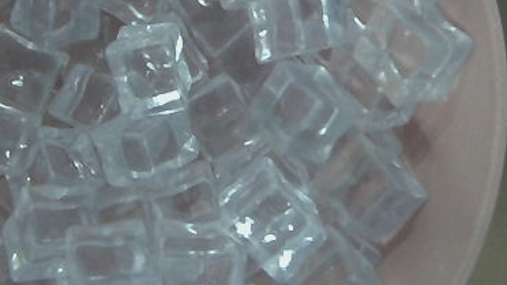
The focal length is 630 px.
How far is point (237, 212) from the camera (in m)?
0.18
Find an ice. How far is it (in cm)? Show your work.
Pixel: (202, 263)
Opposite edges: (159, 270), (243, 272)
Span in pixels = √((243 − 159)² + (272 − 270)²) = 84 px
Actual span ≈ 2.5 cm
Depth = focal length × actual span / span in pixels = 630 × 2.5 / 84 = 18.8 cm
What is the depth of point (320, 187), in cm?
18.5
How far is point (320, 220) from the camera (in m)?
0.18
